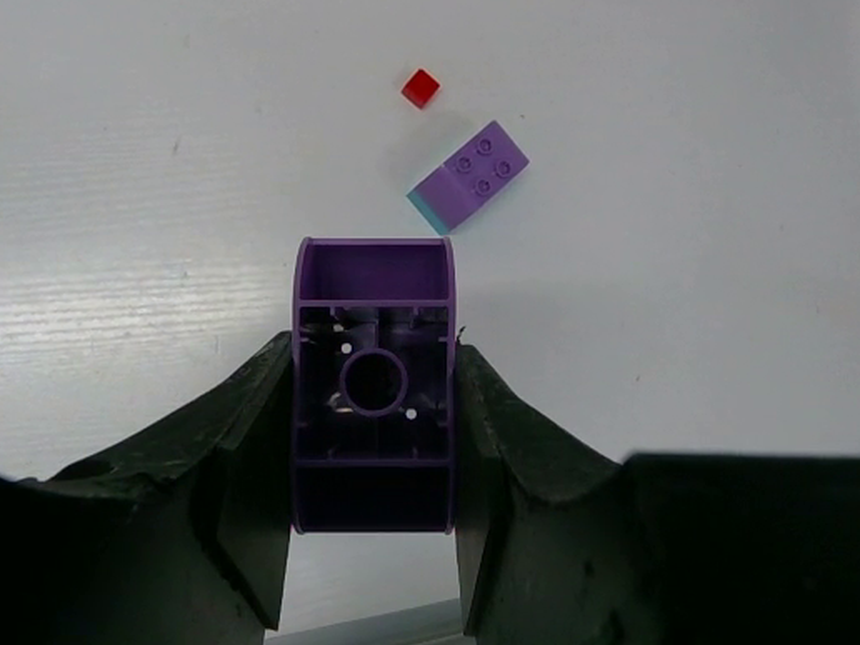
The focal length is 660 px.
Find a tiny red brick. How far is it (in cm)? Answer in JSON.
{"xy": [420, 90], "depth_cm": 38.2}
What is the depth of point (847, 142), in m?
0.458
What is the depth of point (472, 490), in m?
0.104
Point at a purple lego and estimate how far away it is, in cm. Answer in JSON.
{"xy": [354, 374], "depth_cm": 13.6}
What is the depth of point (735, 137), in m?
0.438
